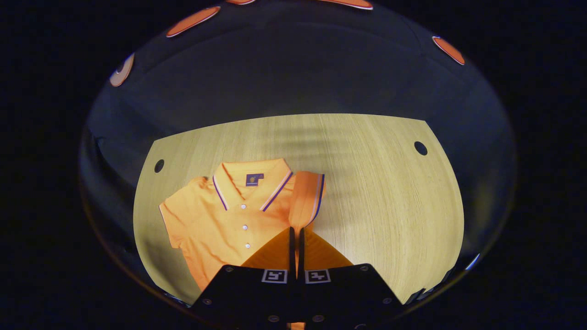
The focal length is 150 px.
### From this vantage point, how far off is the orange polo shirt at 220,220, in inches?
Its depth is about 10.4 inches.

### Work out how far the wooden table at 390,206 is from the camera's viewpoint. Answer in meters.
That's 0.262 meters.

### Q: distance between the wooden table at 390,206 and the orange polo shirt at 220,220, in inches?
Best guess: 14.4 inches.

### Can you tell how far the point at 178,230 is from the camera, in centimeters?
I'd say 24.6 centimeters.

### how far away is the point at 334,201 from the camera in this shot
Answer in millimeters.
The point at 334,201 sits about 282 millimeters away.

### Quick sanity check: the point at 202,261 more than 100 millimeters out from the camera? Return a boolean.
true

